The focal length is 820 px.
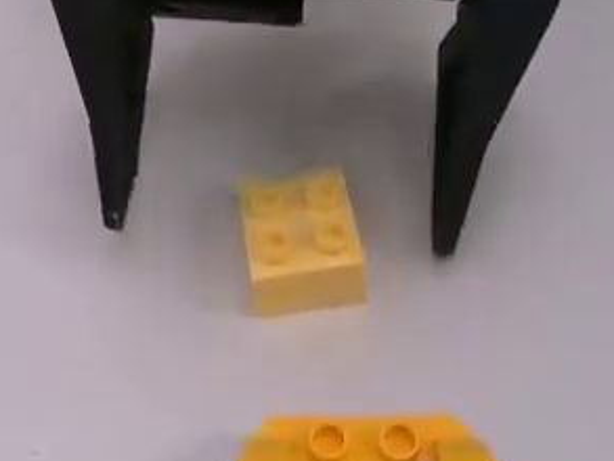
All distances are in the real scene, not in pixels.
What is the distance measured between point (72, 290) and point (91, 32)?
0.268 feet

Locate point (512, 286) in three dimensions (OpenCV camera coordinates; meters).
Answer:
(0.060, 0.016, 0.244)

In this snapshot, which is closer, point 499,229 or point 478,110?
point 478,110

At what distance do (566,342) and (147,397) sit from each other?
0.117 meters

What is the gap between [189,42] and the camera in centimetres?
32.7

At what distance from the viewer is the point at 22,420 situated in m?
0.226

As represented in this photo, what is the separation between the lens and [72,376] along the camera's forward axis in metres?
0.234

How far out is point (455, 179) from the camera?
231 mm

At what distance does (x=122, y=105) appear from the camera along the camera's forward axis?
224 mm

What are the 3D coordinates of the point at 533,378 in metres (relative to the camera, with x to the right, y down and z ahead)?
(0.061, 0.039, 0.225)

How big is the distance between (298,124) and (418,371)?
10.5 cm

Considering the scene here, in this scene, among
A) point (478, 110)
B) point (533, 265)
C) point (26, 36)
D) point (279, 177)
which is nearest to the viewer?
point (478, 110)

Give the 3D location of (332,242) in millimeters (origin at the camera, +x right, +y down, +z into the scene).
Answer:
(7, 3, 235)

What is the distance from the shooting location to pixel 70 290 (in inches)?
9.95

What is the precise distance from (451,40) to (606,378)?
103 mm

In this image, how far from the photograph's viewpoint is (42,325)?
245 mm

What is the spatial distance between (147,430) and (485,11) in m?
0.143

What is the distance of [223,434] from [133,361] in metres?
0.035

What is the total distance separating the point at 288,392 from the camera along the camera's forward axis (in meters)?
0.227

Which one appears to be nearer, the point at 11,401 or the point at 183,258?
the point at 11,401

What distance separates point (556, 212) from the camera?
260mm

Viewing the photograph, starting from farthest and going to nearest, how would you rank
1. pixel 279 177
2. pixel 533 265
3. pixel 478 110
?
pixel 279 177 > pixel 533 265 > pixel 478 110

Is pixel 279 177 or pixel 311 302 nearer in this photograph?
pixel 311 302
